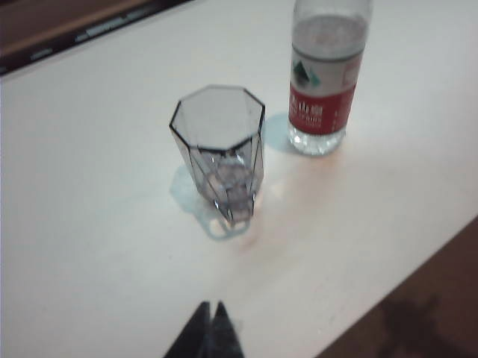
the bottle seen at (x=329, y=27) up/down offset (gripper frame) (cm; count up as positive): +5.5
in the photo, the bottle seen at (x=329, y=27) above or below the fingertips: above
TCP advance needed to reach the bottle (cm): 22.2
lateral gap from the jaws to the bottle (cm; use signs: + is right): +7.2
